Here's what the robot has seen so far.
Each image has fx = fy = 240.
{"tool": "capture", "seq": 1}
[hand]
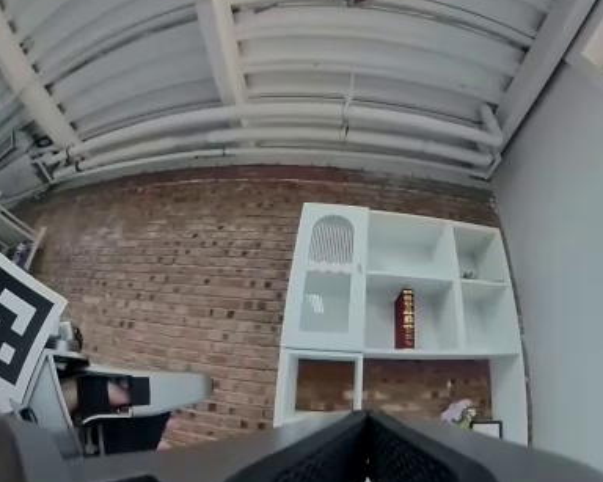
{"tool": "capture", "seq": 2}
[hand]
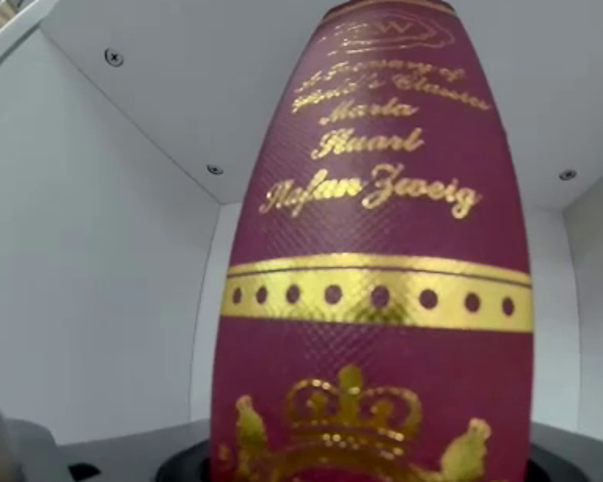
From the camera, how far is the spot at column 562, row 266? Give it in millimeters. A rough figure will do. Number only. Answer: 129
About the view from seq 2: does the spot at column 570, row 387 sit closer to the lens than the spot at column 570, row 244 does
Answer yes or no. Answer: Yes.
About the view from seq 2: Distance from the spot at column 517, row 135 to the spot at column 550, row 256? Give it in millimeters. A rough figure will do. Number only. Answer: 114
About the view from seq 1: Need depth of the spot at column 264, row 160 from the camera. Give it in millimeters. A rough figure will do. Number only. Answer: 1833
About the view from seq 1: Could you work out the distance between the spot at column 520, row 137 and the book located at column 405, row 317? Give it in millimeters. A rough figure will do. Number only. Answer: 1476
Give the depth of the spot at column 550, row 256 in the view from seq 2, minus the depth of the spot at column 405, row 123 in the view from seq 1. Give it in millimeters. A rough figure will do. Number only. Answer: -1115
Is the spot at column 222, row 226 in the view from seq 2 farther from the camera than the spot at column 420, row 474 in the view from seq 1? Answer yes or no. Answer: Yes.
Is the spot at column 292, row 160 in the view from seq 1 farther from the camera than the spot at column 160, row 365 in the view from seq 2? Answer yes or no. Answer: Yes.
